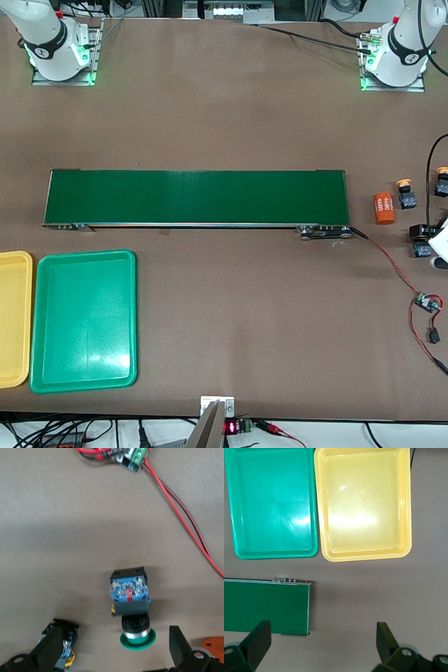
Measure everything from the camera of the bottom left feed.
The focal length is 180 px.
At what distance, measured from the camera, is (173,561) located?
0.181 metres

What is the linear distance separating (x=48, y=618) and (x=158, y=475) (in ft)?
0.649

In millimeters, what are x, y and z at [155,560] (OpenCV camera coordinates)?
(45, 0, 184)

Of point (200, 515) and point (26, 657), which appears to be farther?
point (200, 515)

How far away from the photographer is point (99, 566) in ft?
0.639

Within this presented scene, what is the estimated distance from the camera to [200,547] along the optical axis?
0.170m

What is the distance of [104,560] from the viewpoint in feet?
0.631

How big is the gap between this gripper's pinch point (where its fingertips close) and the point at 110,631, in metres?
0.057

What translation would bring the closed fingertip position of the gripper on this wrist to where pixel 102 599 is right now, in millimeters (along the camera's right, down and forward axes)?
(-15, -20, 42)

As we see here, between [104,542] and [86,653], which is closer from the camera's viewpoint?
[104,542]

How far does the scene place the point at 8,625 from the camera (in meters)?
0.235

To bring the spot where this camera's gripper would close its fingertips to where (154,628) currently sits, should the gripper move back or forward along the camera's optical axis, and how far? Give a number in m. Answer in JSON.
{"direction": "forward", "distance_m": 0.042}

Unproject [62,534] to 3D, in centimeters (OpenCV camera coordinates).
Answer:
(-5.0, -2.6, 19.0)

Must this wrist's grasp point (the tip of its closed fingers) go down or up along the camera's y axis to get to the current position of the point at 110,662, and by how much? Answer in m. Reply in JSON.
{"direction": "down", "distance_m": 0.067}

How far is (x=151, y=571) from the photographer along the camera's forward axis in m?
0.188

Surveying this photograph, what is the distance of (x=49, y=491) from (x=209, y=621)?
0.712ft

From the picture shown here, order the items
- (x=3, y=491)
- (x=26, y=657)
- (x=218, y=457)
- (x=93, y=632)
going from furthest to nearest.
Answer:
(x=93, y=632) → (x=3, y=491) → (x=218, y=457) → (x=26, y=657)

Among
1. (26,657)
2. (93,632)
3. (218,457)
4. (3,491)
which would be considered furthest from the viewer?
(93,632)

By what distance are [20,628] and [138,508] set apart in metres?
0.203

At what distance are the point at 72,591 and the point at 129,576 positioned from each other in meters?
0.074

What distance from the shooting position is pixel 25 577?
21.1 cm

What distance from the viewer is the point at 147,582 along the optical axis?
0.177m

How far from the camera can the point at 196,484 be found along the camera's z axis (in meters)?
0.157

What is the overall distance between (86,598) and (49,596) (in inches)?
1.68

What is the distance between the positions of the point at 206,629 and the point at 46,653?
16.9cm

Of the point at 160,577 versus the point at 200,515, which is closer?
the point at 200,515

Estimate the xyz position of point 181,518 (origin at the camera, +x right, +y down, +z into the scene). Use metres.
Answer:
(0.066, -0.040, 0.166)
